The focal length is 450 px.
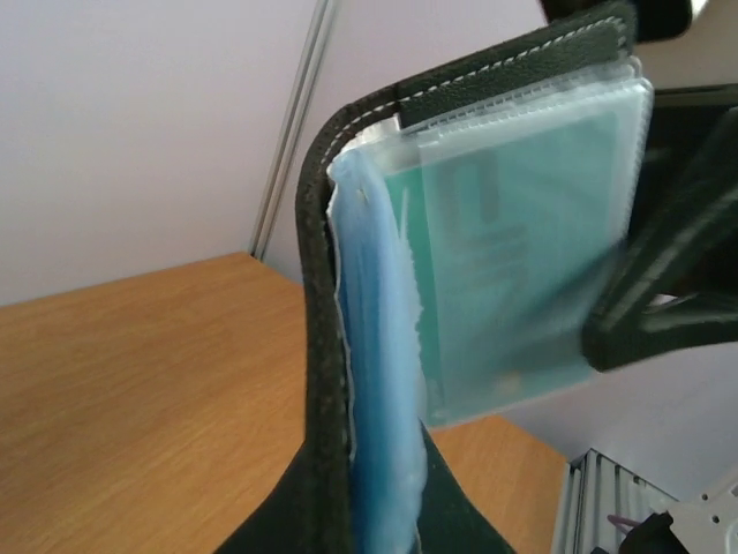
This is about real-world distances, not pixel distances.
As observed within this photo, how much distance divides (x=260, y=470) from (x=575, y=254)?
466 millimetres

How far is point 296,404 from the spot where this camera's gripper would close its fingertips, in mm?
527

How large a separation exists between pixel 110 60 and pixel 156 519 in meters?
0.502

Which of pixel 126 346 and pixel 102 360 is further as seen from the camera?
pixel 126 346

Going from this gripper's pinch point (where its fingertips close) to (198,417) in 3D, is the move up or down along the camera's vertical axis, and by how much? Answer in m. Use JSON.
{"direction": "down", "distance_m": 0.132}

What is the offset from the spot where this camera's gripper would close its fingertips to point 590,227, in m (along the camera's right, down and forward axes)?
(0.053, -0.045, 0.012)

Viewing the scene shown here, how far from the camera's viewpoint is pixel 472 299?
4.31 inches

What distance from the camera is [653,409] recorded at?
2.232ft

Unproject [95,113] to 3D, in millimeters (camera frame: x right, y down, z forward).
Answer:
(-329, -195, 544)

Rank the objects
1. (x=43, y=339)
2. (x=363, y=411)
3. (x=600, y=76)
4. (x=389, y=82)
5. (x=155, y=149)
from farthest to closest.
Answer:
1. (x=389, y=82)
2. (x=155, y=149)
3. (x=43, y=339)
4. (x=600, y=76)
5. (x=363, y=411)

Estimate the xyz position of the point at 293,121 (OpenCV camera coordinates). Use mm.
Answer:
(-135, -284, 843)

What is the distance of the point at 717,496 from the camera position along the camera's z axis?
379 mm

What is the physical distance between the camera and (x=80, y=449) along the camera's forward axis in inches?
17.14

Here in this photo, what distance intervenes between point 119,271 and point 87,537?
41.8cm

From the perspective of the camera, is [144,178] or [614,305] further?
[144,178]

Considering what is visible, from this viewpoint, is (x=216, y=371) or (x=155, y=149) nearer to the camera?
(x=216, y=371)

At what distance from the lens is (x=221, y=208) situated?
0.818m

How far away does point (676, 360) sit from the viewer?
2.135ft

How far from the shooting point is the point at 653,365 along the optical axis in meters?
0.666

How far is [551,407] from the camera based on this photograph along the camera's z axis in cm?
74.8

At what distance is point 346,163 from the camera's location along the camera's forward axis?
0.268 ft

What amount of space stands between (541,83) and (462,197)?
0.093 feet

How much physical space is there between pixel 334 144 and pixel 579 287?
7.2 cm

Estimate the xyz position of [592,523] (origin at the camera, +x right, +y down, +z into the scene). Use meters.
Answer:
(0.298, 0.328, 0.588)

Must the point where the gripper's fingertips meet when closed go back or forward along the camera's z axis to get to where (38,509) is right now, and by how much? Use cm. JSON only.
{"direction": "forward", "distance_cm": 28.2}

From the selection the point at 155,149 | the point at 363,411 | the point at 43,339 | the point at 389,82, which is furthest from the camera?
the point at 389,82

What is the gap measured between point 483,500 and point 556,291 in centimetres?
53.8
